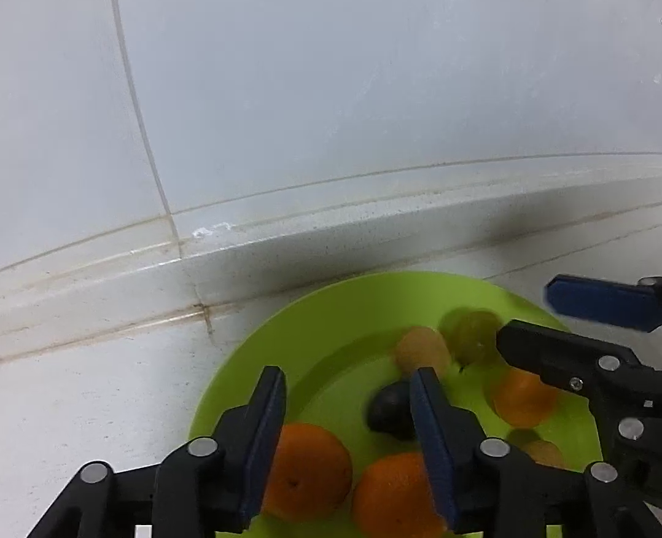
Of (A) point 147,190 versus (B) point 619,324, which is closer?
(B) point 619,324

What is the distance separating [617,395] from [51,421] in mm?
261

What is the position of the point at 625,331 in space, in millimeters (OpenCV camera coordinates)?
(203, 41, 199)

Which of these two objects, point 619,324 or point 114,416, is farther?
point 114,416

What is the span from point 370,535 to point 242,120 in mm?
179

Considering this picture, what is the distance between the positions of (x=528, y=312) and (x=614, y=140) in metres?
0.19

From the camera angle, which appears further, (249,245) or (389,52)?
(249,245)

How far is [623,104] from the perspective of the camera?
0.21m

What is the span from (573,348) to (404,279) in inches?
4.38

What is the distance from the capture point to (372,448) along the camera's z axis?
15.6 cm

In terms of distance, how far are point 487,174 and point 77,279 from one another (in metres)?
0.25

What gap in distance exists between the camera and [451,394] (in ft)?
0.56

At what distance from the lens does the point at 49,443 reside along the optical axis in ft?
0.50

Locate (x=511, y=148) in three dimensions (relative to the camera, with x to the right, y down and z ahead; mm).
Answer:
(116, -79, 216)

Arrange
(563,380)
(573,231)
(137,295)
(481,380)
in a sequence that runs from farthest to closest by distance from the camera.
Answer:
1. (573,231)
2. (137,295)
3. (481,380)
4. (563,380)

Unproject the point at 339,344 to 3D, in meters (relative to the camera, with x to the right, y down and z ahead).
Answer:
(0.004, 0.038, 0.185)

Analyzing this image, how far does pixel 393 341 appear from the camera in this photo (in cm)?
19.1

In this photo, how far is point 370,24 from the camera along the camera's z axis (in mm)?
139

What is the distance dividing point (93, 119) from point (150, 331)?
0.414 feet

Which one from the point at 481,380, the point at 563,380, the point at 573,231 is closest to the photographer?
the point at 563,380

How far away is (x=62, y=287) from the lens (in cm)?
17.3

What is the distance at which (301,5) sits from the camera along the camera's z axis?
0.13 m

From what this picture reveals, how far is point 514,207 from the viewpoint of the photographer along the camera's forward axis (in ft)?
0.78
